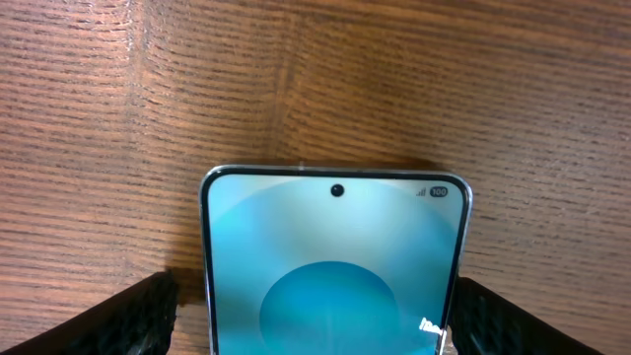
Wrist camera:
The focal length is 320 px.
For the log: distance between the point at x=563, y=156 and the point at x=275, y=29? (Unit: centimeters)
9

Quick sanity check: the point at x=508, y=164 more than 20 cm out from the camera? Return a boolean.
False

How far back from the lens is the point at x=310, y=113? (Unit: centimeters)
9

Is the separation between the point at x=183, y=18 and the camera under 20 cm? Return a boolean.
True

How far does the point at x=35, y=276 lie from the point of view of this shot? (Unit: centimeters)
10

